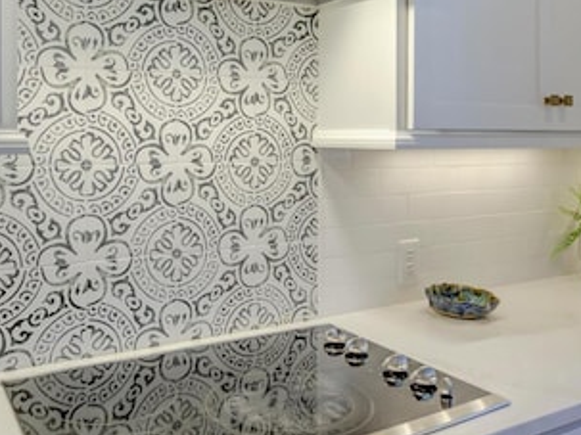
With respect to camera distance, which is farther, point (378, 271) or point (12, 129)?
point (378, 271)

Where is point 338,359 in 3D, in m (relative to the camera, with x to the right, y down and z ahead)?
(0.10, 0.29, 1.47)

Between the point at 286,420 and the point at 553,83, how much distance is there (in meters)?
1.05

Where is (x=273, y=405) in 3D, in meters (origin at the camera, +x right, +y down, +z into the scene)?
(-0.03, 0.32, 1.23)

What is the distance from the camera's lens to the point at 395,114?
1421 millimetres

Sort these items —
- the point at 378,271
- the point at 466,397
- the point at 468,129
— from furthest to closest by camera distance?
the point at 378,271
the point at 468,129
the point at 466,397

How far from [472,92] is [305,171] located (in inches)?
17.4

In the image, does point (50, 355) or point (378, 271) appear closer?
point (50, 355)

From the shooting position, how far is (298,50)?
5.29 ft

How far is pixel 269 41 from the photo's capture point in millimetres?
1564

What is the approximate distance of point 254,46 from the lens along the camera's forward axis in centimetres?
154

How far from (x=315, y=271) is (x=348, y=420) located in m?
0.58

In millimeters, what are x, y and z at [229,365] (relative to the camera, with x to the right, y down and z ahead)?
(-129, 299, 1438)

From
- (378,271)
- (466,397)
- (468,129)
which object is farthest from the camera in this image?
(378,271)

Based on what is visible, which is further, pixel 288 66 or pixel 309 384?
pixel 288 66

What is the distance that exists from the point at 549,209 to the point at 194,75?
1.28 metres

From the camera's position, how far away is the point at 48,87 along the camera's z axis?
131 cm

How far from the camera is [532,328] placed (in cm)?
168

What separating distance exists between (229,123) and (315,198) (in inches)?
12.1

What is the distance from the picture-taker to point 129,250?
1.45m

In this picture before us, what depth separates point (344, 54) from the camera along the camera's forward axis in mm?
1564

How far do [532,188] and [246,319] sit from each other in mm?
1037

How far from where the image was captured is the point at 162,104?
1440mm
